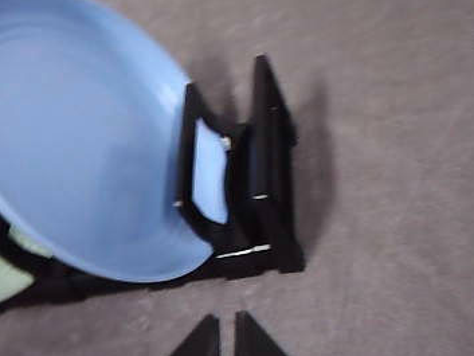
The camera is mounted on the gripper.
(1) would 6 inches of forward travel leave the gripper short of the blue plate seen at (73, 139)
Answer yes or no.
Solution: Yes.
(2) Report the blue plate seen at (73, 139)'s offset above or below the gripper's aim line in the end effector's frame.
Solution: Down: 1.3 inches.
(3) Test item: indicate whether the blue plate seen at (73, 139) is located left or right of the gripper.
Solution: Left.
